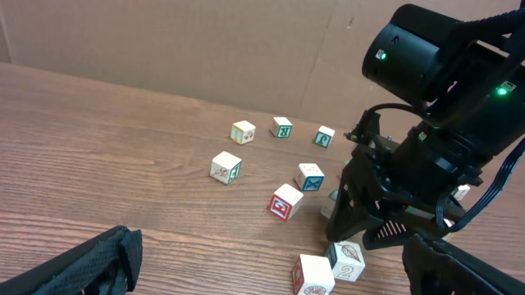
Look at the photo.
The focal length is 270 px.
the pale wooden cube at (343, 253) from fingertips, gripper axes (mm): 83 right, 147 down, 128 forward
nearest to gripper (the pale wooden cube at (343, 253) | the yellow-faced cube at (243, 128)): pale wooden cube
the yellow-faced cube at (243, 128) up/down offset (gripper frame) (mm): 99 down
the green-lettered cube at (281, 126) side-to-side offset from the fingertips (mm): 35 right
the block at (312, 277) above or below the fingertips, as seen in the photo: below
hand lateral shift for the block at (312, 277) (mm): 46 right
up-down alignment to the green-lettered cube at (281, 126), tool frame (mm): 116 down
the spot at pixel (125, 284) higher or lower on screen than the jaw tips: lower
